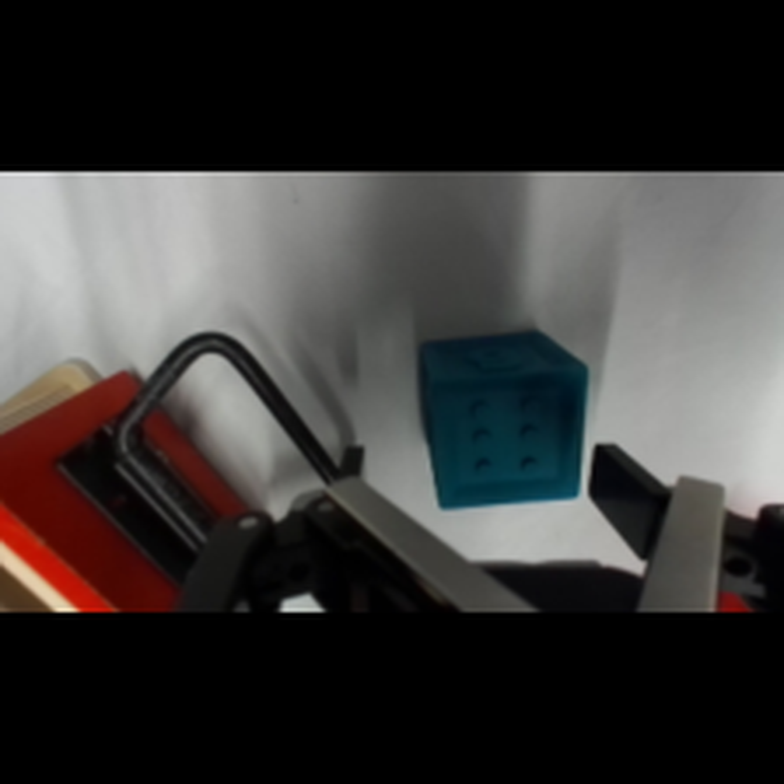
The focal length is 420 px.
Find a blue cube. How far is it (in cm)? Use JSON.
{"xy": [505, 414], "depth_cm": 15.7}
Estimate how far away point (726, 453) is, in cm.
21.5
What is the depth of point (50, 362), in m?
0.20
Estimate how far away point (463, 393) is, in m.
0.15
